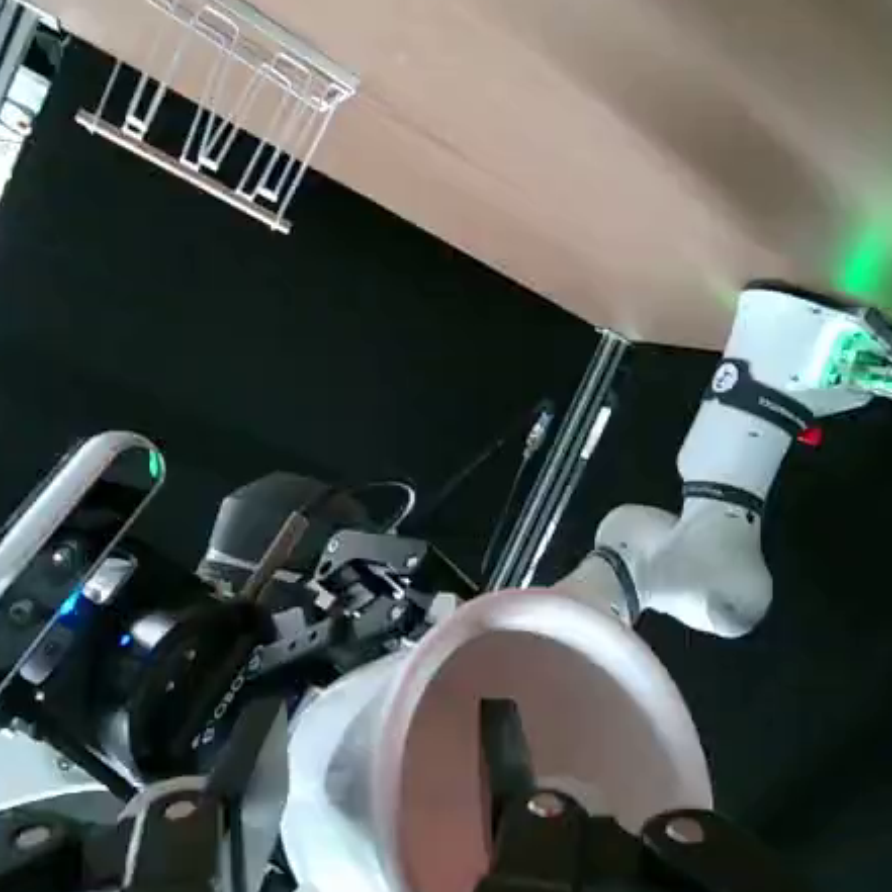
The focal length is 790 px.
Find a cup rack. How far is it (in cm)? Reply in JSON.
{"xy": [270, 87], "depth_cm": 97.9}
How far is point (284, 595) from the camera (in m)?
0.276
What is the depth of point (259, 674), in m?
0.242
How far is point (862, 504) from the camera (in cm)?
95.7
